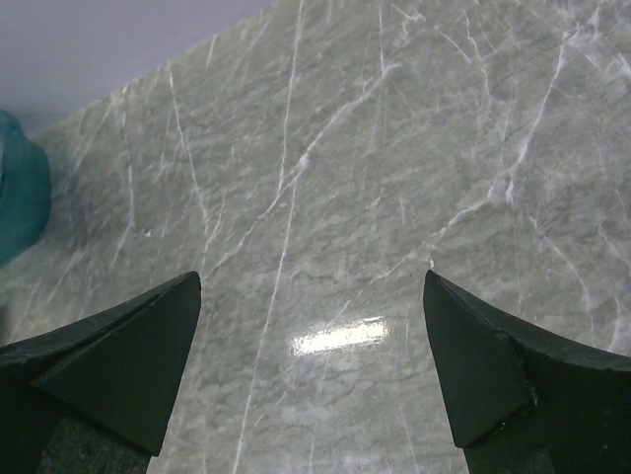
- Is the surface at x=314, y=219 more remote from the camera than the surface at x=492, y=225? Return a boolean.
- True
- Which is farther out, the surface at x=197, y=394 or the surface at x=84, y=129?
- The surface at x=84, y=129 lies farther out.
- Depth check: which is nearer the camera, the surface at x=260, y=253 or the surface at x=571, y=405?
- The surface at x=571, y=405 is closer.
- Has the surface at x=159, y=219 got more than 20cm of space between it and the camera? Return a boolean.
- True
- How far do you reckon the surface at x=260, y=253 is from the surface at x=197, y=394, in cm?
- Somewhere around 16.2cm.
